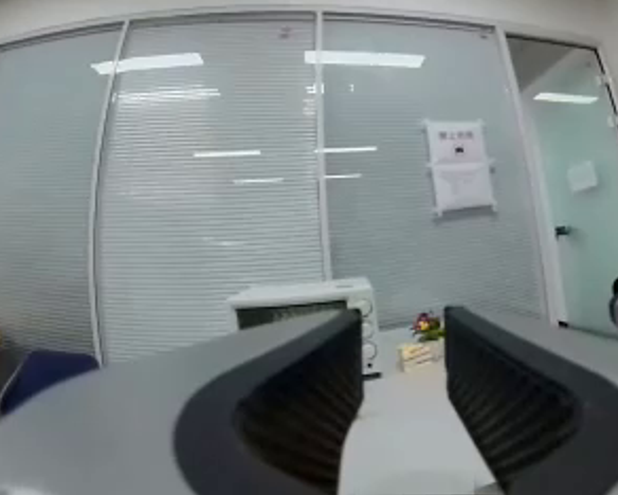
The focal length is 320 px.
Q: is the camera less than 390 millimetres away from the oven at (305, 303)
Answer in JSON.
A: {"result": false}
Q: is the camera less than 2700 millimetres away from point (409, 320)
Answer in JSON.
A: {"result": true}
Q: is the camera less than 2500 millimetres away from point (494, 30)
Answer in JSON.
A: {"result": true}
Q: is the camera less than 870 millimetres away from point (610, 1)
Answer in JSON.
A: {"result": false}
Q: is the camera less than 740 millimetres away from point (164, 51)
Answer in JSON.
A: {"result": false}
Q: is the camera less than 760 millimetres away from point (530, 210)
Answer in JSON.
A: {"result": false}
